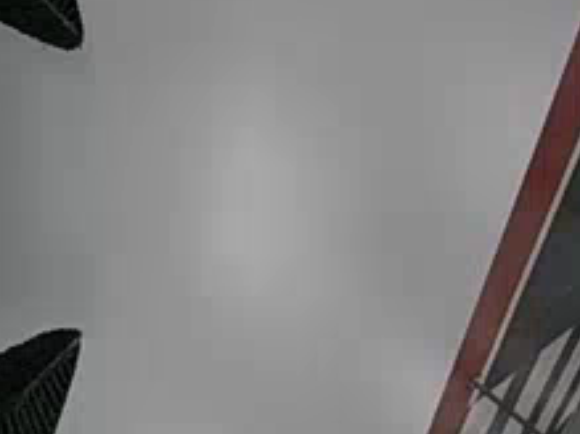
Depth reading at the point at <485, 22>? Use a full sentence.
The point at <485, 22> is at a depth of 373 mm.
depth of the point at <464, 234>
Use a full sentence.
In this image, the depth of the point at <464, 234> is roughly 508 mm.
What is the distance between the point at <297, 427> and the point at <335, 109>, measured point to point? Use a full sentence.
Between the point at <297, 427> and the point at <335, 109>, the distance is 288 mm.
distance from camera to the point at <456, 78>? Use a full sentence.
The point at <456, 78> appears at a camera distance of 383 mm.
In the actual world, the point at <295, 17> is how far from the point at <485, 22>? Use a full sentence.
The vector from the point at <295, 17> to the point at <485, 22> has a length of 167 mm.
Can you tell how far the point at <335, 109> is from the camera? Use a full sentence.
The point at <335, 109> has a depth from the camera of 323 mm.
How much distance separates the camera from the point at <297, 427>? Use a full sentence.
From the viewpoint of this photo, the point at <297, 427> is 487 mm away.
